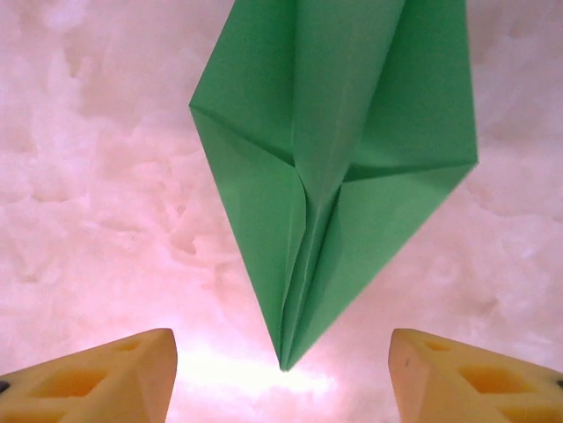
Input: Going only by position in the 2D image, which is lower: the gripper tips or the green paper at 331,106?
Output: the gripper tips
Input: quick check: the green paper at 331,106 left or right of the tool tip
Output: right
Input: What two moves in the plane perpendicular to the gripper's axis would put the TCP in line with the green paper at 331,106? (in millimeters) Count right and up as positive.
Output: 20, 51
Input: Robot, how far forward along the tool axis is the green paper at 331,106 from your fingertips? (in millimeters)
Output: 77
